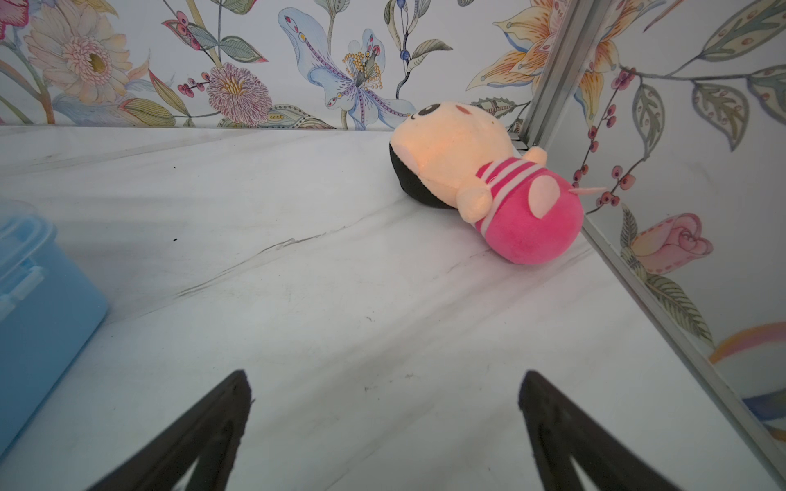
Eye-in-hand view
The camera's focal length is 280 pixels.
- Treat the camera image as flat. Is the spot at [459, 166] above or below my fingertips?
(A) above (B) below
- A
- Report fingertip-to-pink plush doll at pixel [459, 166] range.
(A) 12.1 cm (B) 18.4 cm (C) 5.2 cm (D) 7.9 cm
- B
